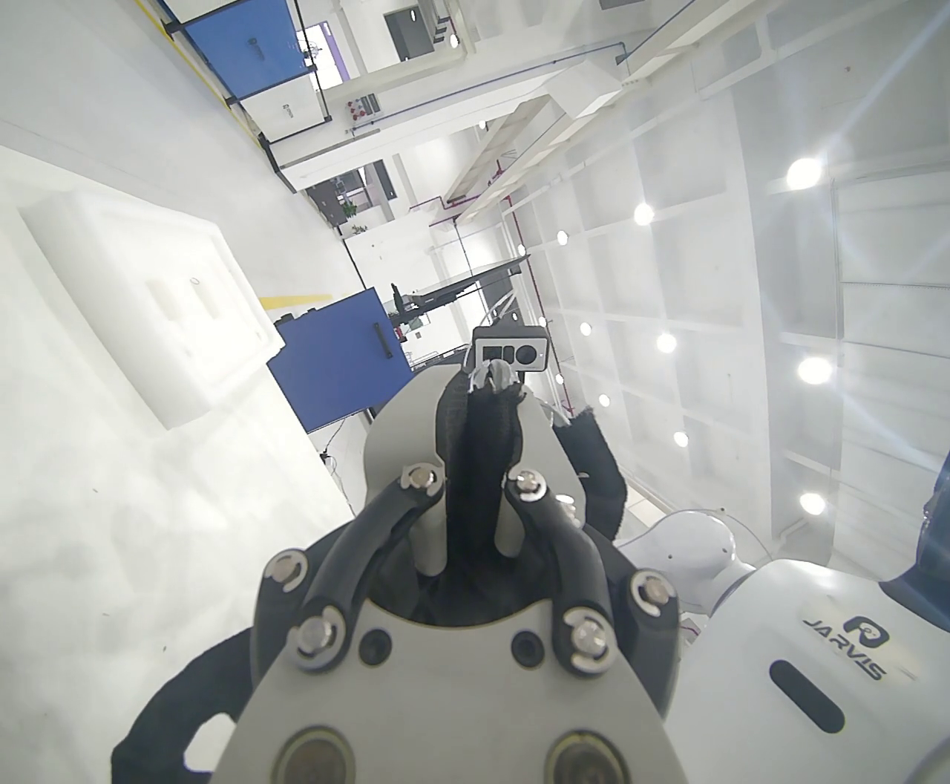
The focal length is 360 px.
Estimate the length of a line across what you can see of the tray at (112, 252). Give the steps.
Physical size: about 19.5 cm
Edges: (98, 193), (231, 392)
Apparent size = sqrt((231 - 98)^2 + (392 - 193)^2) = 239 px
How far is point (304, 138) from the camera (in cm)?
414.4
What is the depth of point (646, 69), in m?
3.052
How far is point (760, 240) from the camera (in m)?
2.820
